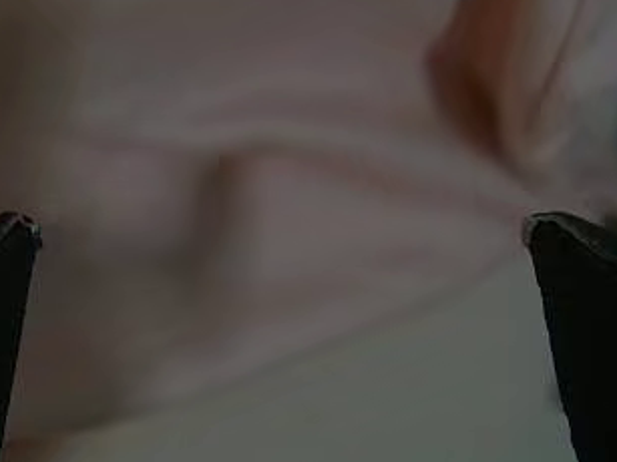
Along the viewing direction, how far away is the spot at pixel (37, 79)? In centimeters, please. Round it. Spell it out.

Sixteen centimetres.

Along the viewing direction, how far away is the spot at pixel (193, 352)? In centimeters, please. Round it. Spell it out.

Twenty centimetres.

Along the viewing direction, how far away is the spot at pixel (511, 99)? In centimeters, please. Round it. Spell it out.

Twenty-two centimetres.

Along the viewing direction, how far away is the spot at pixel (579, 117)? In centimeters, please. Round it. Spell it out.

Twenty-four centimetres.

Along the viewing direction, how far away is the spot at pixel (137, 161)? In centimeters, please. Round it. Spell it out.

Eighteen centimetres.

Along the viewing direction, how far away is the spot at pixel (109, 458)? In centimeters, please. Round it. Spell it out.

Twenty centimetres.

How far is the spot at pixel (266, 1) to the spot at pixel (109, 458)? In centimeters, please. Round it. Spell it out.

Twelve centimetres.

